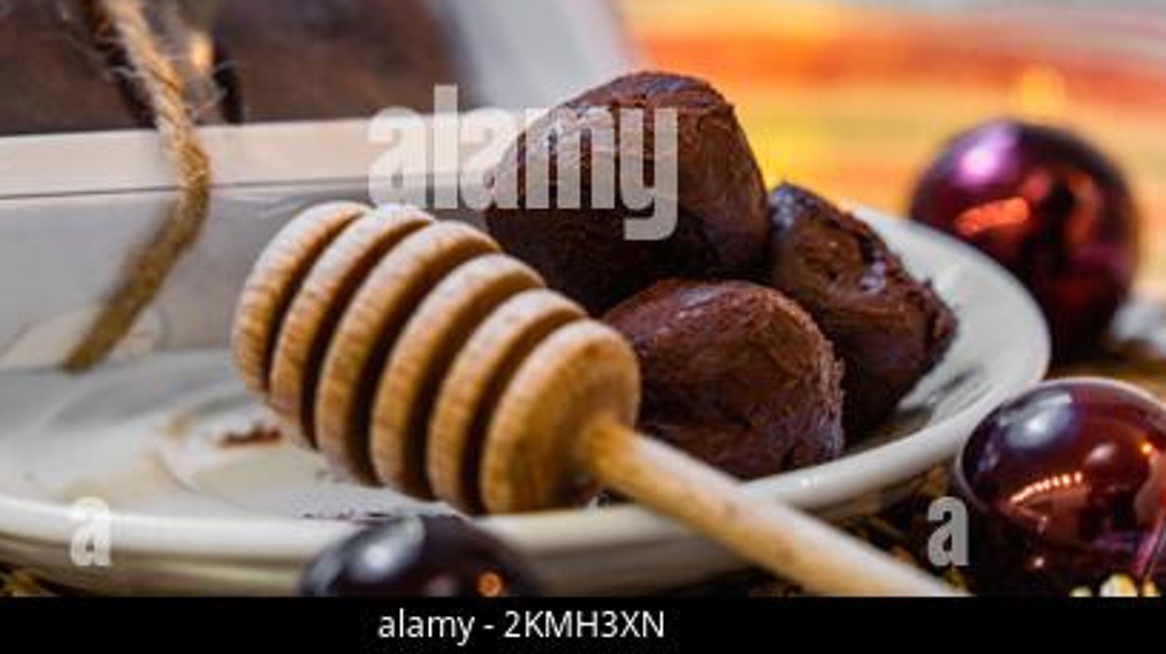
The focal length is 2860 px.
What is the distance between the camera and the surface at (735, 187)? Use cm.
32.5 cm.
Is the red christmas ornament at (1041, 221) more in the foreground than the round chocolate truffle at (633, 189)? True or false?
False.
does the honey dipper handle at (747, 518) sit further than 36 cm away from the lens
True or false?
False.
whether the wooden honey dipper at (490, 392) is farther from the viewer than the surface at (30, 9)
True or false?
False.
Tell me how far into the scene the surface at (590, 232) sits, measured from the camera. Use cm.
32.3 cm.
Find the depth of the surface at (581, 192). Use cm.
32.0 cm.
